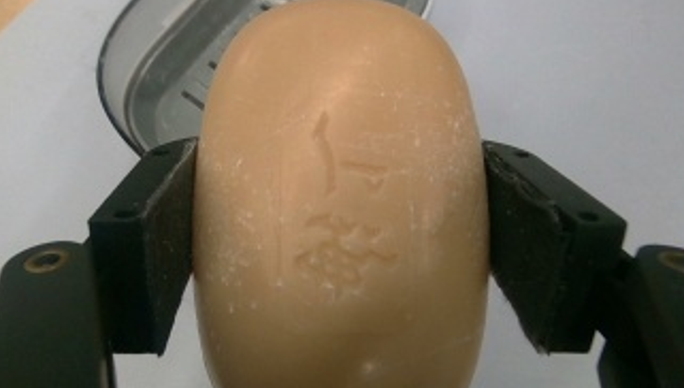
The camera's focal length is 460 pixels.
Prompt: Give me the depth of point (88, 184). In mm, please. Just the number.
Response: 202

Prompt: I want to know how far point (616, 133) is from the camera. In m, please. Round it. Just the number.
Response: 0.21

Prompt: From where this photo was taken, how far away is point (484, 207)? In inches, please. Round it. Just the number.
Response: 4

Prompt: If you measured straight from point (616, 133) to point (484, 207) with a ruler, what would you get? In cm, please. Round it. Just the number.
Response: 15

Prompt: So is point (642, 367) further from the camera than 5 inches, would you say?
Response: nope

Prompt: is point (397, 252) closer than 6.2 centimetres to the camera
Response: nope

